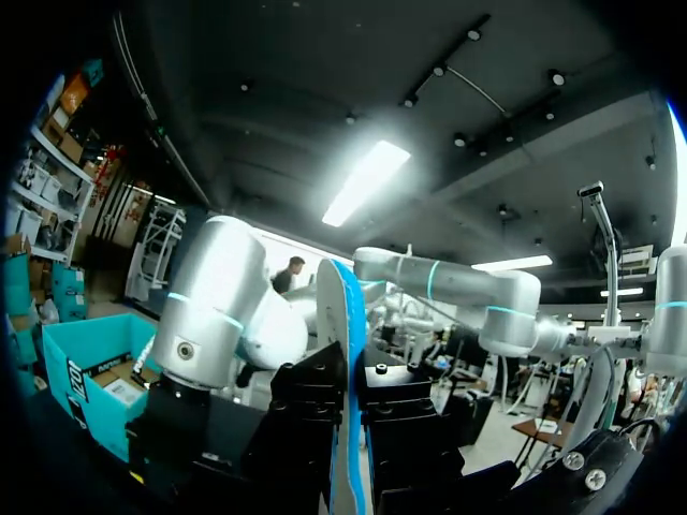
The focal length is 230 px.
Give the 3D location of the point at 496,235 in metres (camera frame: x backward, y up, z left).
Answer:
(-3.081, 0.462, -2.349)

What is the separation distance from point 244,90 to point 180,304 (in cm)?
253.3

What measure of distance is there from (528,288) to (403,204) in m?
2.873

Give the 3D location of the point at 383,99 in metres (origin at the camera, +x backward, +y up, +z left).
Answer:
(-1.594, 1.450, -0.296)

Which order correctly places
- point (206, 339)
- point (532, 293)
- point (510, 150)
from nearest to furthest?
point (206, 339) → point (532, 293) → point (510, 150)

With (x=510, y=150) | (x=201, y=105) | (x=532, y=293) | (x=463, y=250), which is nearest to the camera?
(x=532, y=293)

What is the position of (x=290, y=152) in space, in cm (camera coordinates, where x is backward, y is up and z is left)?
(-261.7, 144.2, 77.2)

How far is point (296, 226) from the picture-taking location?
4.605 meters

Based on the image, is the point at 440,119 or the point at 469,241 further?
the point at 469,241

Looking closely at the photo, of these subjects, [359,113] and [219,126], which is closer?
[359,113]

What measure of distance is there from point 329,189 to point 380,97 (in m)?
1.807

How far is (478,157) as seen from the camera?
1.744m

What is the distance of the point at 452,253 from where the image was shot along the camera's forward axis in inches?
162.97

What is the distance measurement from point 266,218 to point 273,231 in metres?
0.304

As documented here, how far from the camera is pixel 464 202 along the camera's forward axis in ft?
8.727

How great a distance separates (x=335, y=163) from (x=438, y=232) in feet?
6.590

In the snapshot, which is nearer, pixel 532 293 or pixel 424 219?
pixel 532 293

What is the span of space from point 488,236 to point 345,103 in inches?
112.91

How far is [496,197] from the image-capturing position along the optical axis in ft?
7.630

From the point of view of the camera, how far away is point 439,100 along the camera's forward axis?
55.95 inches

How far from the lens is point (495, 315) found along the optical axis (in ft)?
1.293

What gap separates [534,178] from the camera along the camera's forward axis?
1731 millimetres

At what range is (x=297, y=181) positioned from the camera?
323.0 cm
